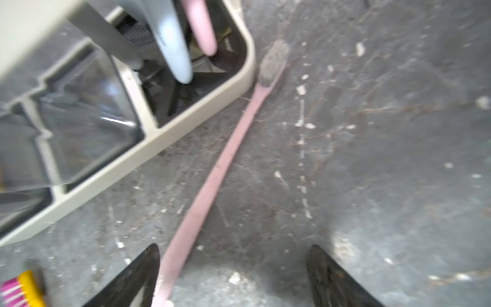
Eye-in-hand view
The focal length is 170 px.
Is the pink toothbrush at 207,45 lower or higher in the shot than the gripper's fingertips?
The pink toothbrush at 207,45 is higher in the shot.

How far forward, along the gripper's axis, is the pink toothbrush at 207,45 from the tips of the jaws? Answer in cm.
Roughly 4.0 centimeters.

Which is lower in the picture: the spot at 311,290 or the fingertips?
In the picture, the spot at 311,290 appears lower than the fingertips.

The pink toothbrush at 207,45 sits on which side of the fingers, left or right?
It's left for the pink toothbrush at 207,45.

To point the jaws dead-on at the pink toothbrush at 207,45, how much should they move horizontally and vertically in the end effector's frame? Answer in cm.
The gripper should go 1.6 centimeters to the left and 9.5 centimeters up.

